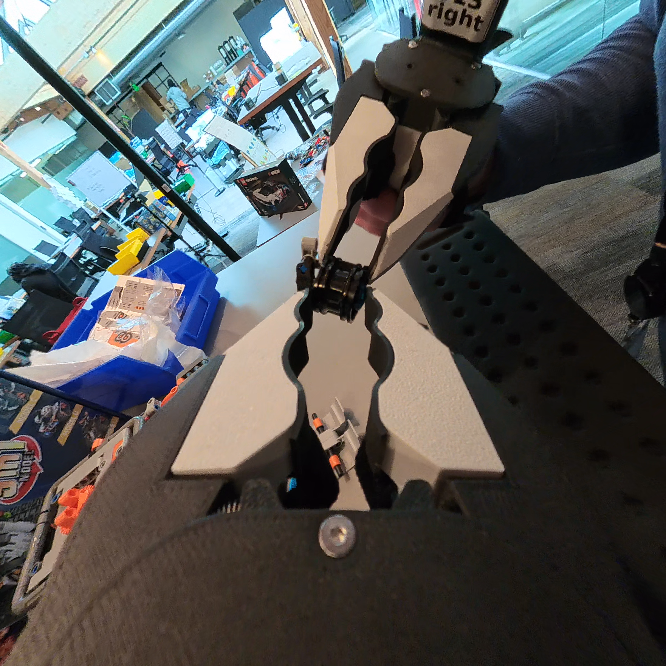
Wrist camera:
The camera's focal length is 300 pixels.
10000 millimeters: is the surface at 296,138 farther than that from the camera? Nope
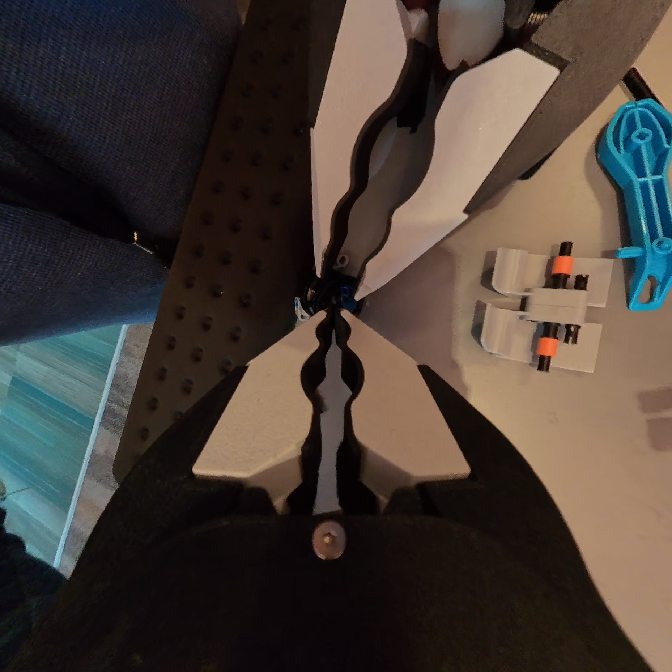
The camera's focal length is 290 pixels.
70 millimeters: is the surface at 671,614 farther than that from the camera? Yep
